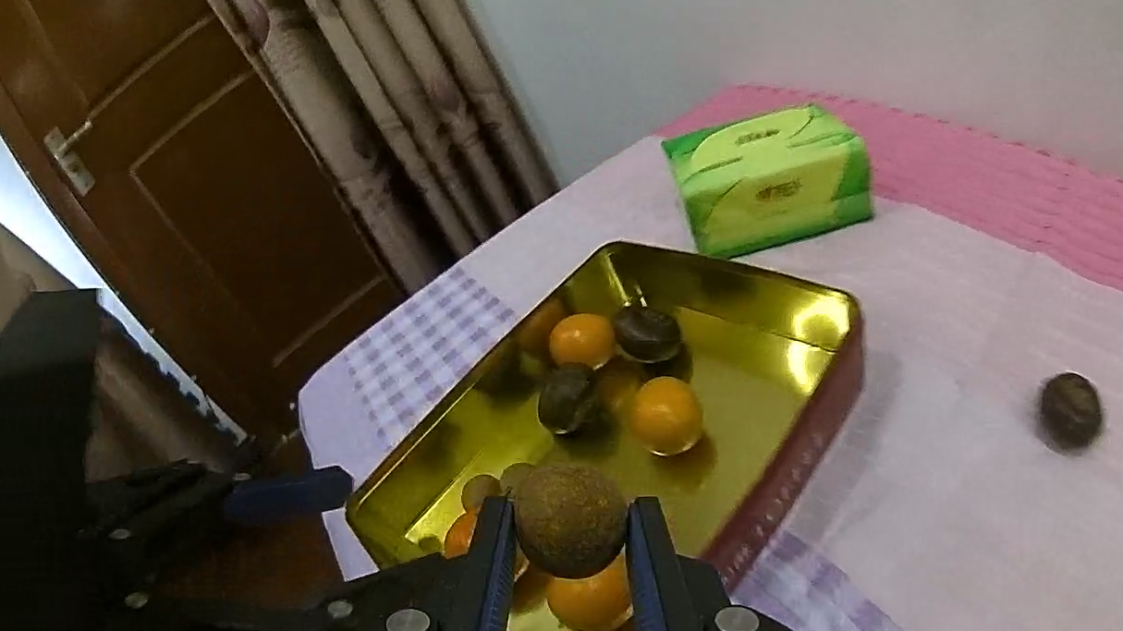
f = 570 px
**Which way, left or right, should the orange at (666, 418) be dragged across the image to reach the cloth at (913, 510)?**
right

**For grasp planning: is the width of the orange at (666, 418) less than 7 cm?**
Yes

